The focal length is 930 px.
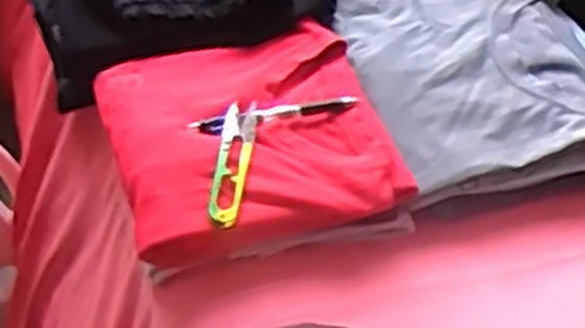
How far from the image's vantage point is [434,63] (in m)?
0.85

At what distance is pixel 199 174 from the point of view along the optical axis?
0.73 meters

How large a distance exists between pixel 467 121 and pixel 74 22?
1.230ft

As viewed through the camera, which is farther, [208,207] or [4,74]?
[4,74]

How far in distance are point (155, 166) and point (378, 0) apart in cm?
31.5

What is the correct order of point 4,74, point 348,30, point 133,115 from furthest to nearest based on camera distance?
1. point 4,74
2. point 348,30
3. point 133,115

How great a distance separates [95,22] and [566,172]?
43.7 centimetres

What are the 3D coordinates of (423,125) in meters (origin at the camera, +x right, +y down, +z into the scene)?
(0.112, -0.033, 0.805)

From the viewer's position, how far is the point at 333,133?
2.547ft

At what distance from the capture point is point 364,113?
2.595 feet

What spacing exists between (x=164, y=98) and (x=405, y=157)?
0.693ft

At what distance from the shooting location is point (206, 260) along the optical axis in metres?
0.72

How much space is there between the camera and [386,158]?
750 millimetres

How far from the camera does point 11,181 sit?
1037 mm

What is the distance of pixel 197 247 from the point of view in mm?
716

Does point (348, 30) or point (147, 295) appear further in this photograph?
point (348, 30)

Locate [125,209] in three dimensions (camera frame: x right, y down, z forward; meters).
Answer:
(-0.147, 0.040, 0.813)

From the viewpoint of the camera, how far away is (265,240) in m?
0.73

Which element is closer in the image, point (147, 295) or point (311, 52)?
point (147, 295)

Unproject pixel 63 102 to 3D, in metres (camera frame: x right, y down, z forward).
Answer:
(-0.227, -0.061, 0.911)

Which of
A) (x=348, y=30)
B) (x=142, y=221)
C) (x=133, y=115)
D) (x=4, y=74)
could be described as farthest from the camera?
(x=4, y=74)

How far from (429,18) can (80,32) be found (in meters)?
0.33

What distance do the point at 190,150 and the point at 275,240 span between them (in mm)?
99
